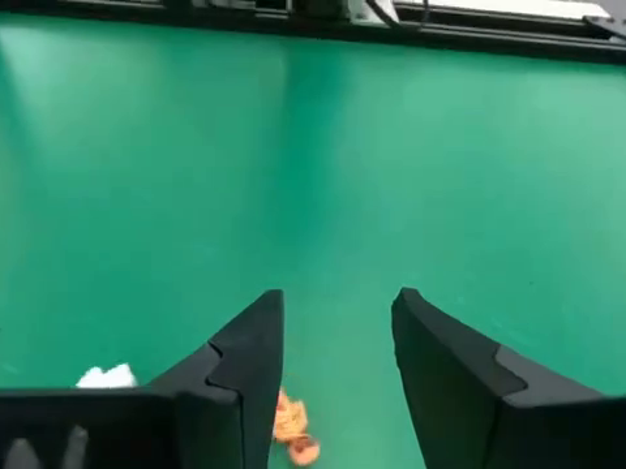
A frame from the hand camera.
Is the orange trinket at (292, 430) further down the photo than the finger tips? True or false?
True.
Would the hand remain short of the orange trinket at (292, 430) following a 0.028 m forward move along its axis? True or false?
true
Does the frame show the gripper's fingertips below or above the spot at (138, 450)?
The gripper's fingertips appear above the spot at (138, 450) in the frame.
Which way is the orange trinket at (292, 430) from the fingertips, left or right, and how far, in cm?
That's 1.4 cm to the left.
